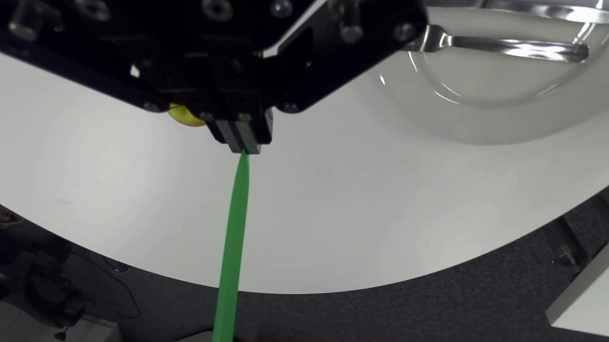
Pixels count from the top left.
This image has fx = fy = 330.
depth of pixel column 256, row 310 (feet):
7
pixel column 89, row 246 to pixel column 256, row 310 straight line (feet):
5
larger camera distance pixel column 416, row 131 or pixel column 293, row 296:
pixel column 293, row 296
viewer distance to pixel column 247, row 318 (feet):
7
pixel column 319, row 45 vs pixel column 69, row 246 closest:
pixel column 319, row 45
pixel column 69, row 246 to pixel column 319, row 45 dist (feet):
8
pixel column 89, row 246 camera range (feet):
2
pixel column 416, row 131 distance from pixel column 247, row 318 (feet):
7
